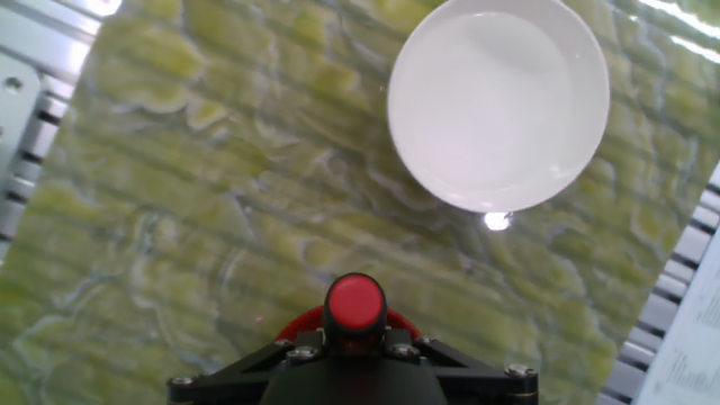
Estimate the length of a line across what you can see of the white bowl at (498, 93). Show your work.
True size ≈ 18.1 cm
Edges: (388, 105), (608, 105)
Size in the image = 608 − 388 = 220 px
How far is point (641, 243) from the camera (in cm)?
52.7
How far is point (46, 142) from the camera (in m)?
0.47
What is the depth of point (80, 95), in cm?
46.2
